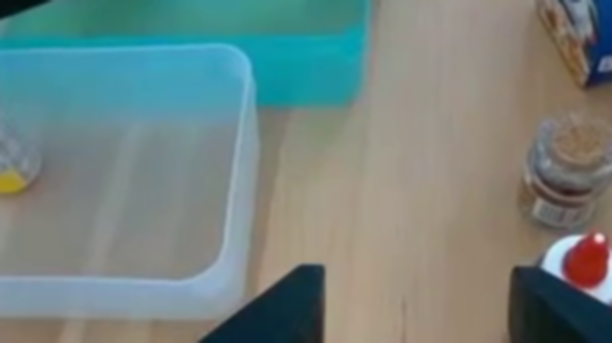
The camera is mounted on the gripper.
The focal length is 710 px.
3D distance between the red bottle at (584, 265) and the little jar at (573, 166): 8.5 centimeters
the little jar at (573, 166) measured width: 3.8 centimeters
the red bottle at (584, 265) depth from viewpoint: 24.1 centimeters
